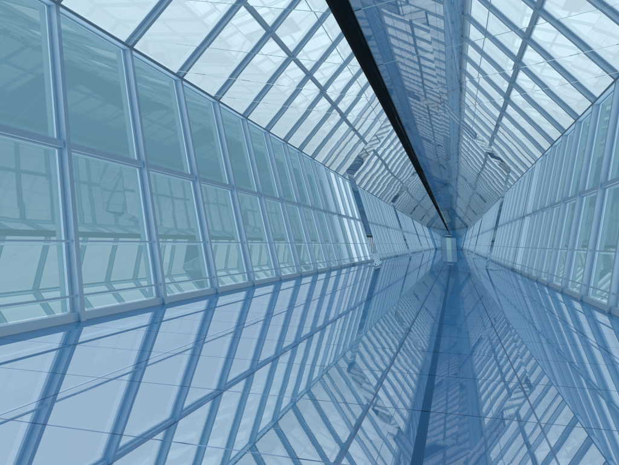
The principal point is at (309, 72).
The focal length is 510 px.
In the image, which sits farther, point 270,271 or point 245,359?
point 270,271

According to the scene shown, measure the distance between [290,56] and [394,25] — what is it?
6.95 ft

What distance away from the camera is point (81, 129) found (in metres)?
45.0

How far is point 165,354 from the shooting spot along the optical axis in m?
4.62

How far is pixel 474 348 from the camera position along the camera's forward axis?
5.19 metres

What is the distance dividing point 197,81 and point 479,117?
673cm

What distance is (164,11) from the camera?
729 cm

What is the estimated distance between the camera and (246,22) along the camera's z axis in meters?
7.00

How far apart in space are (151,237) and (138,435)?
6169 mm

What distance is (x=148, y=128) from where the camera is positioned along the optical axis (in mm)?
41512

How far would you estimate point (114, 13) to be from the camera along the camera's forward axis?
25.9 feet

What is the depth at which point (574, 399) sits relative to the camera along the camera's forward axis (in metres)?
3.53

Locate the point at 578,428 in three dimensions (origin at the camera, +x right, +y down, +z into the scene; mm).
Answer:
(1560, 2057, 2965)

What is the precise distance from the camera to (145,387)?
3.58 m

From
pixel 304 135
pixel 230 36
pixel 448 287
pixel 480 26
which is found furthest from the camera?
pixel 304 135

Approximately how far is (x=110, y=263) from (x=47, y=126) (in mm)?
15346

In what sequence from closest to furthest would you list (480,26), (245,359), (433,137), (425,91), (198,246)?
1. (245,359)
2. (480,26)
3. (425,91)
4. (433,137)
5. (198,246)

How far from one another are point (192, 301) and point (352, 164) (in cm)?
1372

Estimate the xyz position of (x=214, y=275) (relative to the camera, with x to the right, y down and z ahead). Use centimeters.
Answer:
(-186, 399, 1008)

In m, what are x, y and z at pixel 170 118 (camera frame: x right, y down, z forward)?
(-11.06, 3.63, 40.81)

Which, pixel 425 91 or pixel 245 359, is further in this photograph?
pixel 425 91

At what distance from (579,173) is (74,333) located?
80.1 ft

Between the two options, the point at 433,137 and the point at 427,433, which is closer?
the point at 427,433
